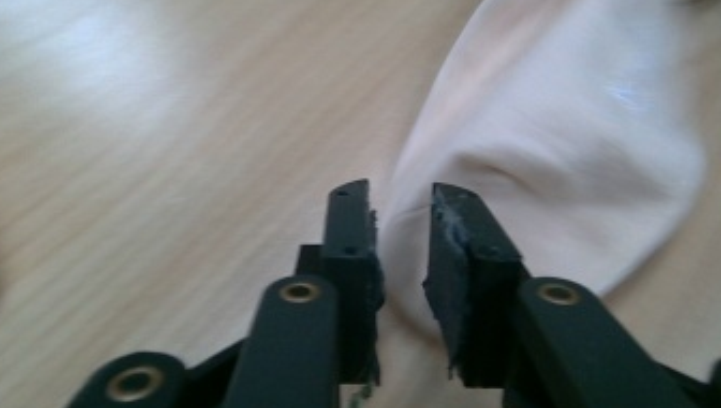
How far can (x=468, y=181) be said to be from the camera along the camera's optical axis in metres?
0.12

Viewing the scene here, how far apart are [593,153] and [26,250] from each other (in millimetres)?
159

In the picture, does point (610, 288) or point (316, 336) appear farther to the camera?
point (610, 288)

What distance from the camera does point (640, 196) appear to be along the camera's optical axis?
11.9 centimetres

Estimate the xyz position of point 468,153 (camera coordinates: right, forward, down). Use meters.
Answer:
(0.028, 0.124, -0.013)

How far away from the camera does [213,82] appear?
0.16 m

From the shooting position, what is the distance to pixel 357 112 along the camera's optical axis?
153 millimetres

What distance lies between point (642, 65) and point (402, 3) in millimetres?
87

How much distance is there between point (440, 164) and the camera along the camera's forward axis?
0.408 ft

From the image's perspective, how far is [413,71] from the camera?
0.16 metres

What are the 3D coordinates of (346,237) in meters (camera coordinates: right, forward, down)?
(-0.002, 0.076, 0.005)

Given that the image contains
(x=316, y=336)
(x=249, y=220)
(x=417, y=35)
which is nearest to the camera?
(x=316, y=336)

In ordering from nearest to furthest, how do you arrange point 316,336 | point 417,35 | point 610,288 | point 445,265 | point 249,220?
point 316,336
point 445,265
point 610,288
point 249,220
point 417,35

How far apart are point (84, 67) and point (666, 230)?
0.19 m

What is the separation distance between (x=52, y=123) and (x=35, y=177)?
22mm

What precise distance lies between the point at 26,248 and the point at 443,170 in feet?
0.39

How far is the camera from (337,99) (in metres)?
0.16

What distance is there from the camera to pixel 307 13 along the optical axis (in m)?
0.18

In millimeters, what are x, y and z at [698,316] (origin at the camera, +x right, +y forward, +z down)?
(84, 115, 28)

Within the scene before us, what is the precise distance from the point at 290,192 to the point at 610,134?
0.09 meters

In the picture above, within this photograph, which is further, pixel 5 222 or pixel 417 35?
pixel 417 35

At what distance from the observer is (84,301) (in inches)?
4.84
